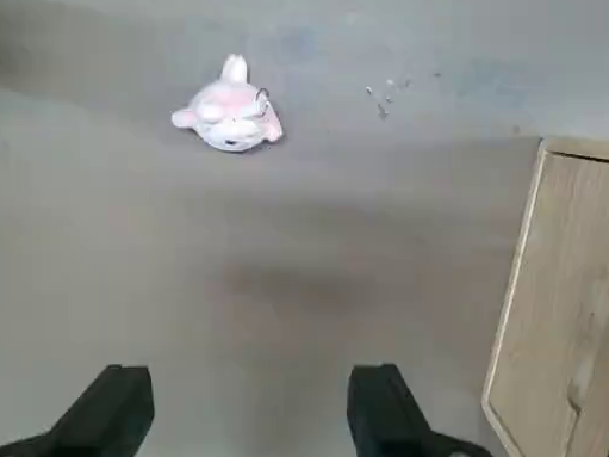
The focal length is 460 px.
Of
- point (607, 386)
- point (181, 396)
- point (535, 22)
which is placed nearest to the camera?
point (607, 386)

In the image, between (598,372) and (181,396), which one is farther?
(181,396)

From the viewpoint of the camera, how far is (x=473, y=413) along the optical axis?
23.15 inches

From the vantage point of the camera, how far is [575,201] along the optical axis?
0.44m

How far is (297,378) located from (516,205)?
329 millimetres

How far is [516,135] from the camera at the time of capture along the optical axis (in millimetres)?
508

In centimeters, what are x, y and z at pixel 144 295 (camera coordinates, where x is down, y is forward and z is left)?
(8.0, 54.6, 19.2)

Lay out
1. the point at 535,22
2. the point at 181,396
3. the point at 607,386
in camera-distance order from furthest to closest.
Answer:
1. the point at 181,396
2. the point at 535,22
3. the point at 607,386

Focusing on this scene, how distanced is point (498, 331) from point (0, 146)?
0.62 metres

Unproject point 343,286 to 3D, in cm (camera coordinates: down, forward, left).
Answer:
(6.9, 54.6, -4.6)

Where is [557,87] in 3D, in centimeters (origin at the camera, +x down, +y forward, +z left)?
(-14.9, 49.7, -26.7)

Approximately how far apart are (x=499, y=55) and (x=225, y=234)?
352mm

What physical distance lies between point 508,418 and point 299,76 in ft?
1.44

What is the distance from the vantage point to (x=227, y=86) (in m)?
0.43

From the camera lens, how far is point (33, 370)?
568 millimetres

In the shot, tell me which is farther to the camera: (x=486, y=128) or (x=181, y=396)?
(x=181, y=396)

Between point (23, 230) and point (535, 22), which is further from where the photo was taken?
point (23, 230)

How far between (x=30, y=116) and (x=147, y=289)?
23.4 cm

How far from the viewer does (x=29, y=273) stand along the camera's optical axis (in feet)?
1.76

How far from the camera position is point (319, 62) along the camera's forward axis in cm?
48.8

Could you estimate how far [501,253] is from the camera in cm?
53.9

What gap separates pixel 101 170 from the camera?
511 mm

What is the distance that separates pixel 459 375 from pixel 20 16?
25.43 inches
